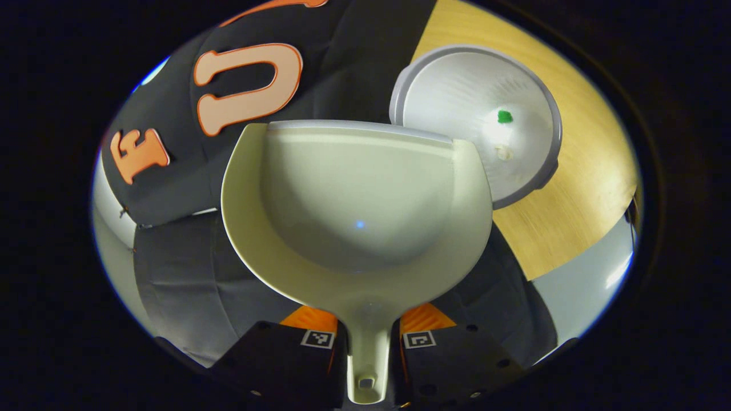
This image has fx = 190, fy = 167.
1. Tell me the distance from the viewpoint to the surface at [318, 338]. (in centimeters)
approximately 6.1 cm
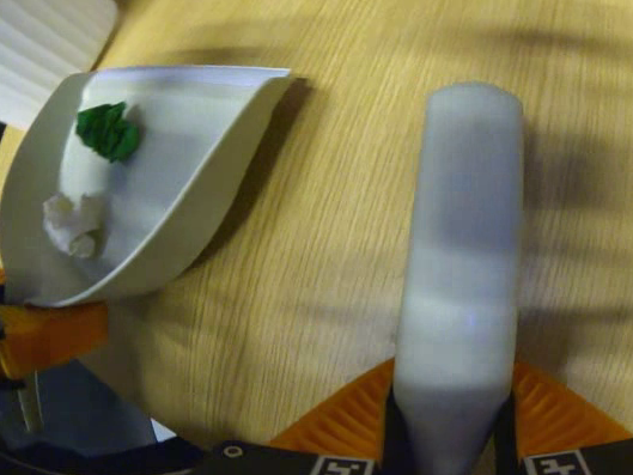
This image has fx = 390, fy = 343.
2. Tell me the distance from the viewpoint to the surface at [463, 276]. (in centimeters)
approximately 10.2 cm
